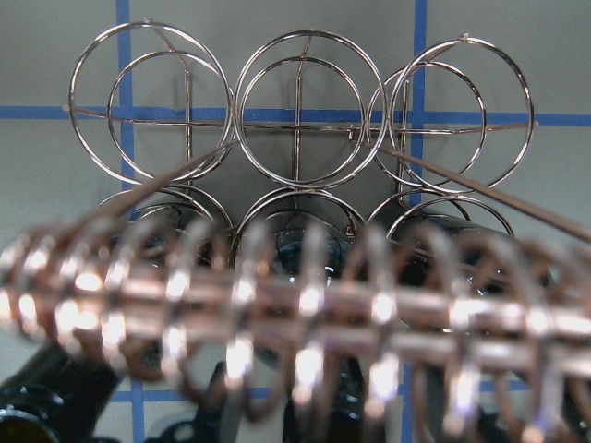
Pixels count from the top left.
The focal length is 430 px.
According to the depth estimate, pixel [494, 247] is 12.9 cm from the camera.
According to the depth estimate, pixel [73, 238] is 12.9 cm from the camera.
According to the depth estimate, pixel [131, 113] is 33.7 cm from the camera.
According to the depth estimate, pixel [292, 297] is 11.3 cm from the camera.
